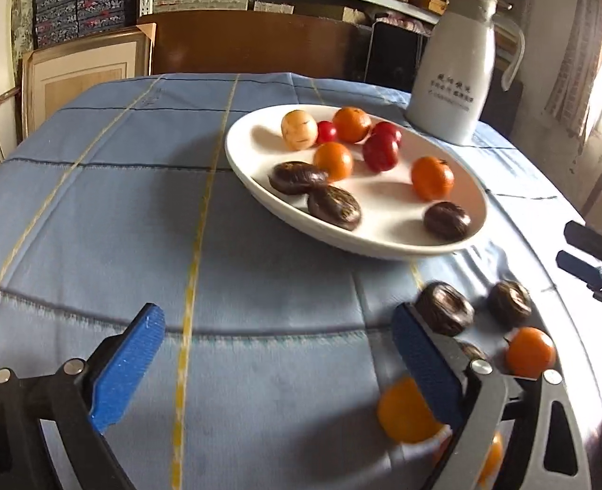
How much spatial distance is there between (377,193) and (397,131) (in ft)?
0.347

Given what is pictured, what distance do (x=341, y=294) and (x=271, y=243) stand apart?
61mm

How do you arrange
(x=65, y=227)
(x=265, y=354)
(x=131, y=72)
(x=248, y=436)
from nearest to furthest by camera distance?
1. (x=248, y=436)
2. (x=265, y=354)
3. (x=65, y=227)
4. (x=131, y=72)

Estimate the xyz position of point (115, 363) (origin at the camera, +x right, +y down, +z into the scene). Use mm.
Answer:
(-54, 37, 69)

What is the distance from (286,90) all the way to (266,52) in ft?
2.236

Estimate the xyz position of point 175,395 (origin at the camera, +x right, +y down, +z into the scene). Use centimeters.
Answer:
(-6.0, 7.6, 12.0)

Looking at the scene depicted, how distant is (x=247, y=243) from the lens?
0.661 feet

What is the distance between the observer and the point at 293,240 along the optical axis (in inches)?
8.30

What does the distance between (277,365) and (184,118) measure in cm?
32.9

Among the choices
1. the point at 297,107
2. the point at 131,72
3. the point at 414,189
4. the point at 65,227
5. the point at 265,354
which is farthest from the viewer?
the point at 131,72

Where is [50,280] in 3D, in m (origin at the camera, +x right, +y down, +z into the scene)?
(-0.168, 0.028, 0.141)

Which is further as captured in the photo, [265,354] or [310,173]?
[310,173]

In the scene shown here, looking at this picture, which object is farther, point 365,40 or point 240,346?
point 365,40

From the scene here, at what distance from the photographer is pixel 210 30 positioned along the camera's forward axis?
2.789ft

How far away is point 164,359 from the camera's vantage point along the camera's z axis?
133 mm

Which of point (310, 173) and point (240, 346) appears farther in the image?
point (310, 173)

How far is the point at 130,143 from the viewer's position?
0.894 feet

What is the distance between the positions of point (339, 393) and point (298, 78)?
1.973ft

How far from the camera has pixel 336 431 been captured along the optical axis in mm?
122

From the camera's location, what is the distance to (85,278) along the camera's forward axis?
15.1cm

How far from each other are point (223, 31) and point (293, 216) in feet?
3.597

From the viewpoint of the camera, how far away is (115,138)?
27.6cm

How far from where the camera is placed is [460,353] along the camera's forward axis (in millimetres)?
78
